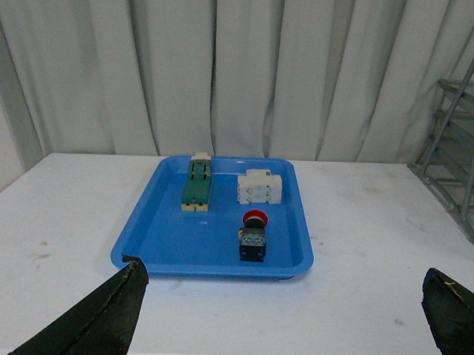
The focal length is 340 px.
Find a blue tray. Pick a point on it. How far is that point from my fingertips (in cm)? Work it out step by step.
Where the fingertips would meet: pixel (277, 265), depth ~ 10.2 cm
Blue tray: pixel (172, 239), depth ~ 51.5 cm
Ahead = object depth - fingertip depth = 51.5 - 10.2 = 41.3 cm
Right of the fingertips ~ -12.3 cm
Down from the fingertips ~ 4.8 cm
Straight-line distance = sqrt(ahead**2 + right**2 + down**2) = sqrt(41.3**2 + (-12.3)**2 + 4.8**2) = 43.4 cm
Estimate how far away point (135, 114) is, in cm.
68.6
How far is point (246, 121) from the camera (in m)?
0.687
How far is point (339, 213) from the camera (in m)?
0.588
